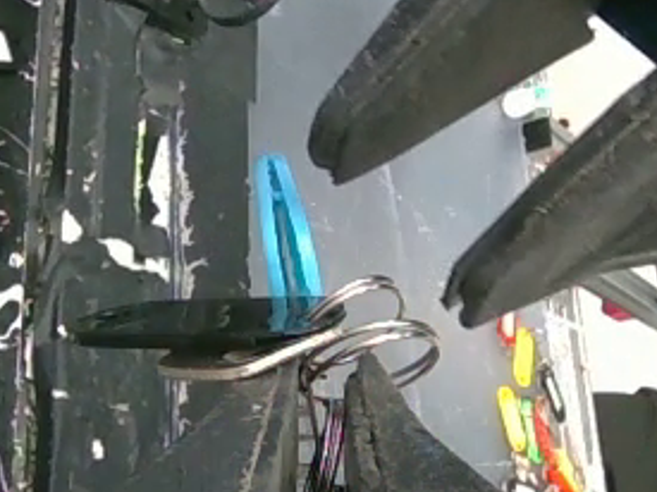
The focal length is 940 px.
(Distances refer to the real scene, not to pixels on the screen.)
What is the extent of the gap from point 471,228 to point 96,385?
404 millimetres

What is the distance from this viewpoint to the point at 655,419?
104.4 cm

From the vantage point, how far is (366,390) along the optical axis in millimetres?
119

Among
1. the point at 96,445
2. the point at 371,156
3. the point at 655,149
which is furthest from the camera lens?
the point at 96,445

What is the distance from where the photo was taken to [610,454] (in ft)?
3.24

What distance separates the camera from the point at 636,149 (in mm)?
126

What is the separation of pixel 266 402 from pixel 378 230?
504 millimetres

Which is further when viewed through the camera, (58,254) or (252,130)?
(252,130)

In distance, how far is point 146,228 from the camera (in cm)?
43.9

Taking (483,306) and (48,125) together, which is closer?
(483,306)

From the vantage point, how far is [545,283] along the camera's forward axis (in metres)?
0.14

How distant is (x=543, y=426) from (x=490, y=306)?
632 mm

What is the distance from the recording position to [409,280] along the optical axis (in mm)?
632

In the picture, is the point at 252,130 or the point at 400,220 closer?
the point at 252,130

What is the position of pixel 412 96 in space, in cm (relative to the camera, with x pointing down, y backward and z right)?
(-2.4, -14.9, 1.3)

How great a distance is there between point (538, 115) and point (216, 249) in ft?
1.58

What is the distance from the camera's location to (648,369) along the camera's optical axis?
1084 mm

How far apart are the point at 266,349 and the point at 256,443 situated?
0.126 ft

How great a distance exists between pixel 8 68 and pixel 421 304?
1.096ft

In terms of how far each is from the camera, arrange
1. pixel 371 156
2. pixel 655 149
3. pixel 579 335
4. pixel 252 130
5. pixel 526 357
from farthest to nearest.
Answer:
pixel 579 335 → pixel 526 357 → pixel 252 130 → pixel 371 156 → pixel 655 149

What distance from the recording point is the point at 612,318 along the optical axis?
1020 mm

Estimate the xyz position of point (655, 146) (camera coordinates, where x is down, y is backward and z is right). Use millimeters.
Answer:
(-13, -125, 44)

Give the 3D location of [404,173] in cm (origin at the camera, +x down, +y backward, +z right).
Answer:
(-5.1, -66.4, 5.4)
